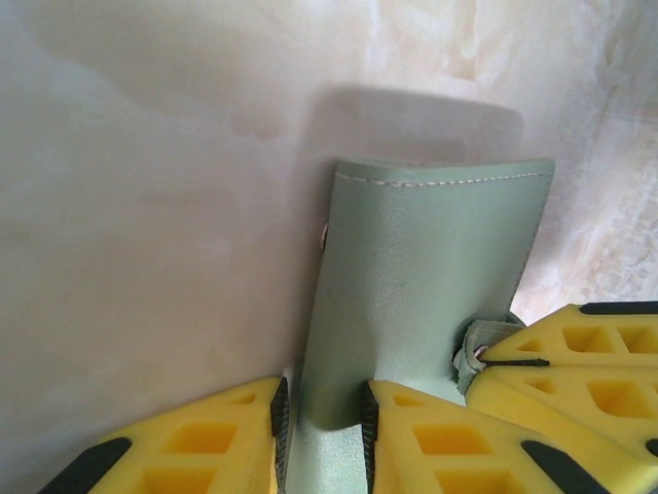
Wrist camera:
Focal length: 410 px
<question>the depth at the spot at pixel [473, 333]? Round it. Tell me briefly.</question>
<answer>Depth: 11 cm.</answer>
<question>What's the camera's distance to the spot at pixel [98, 302]? Round it. Answer in a sentence.</question>
<answer>I'd estimate 6 cm.</answer>
<question>is the spot at pixel [352, 330] nearer to camera compared to the spot at pixel [132, 440]
(yes/no)</question>
<answer>No.</answer>
<question>Is the spot at pixel [548, 252] or the spot at pixel [236, 80] the nearer one? Answer in a sentence.</question>
<answer>The spot at pixel [236, 80] is closest.</answer>
<question>The spot at pixel [332, 101] is how far from the camera? Round it. Answer in a sentence.</question>
<answer>The spot at pixel [332, 101] sits about 7 cm away.</answer>
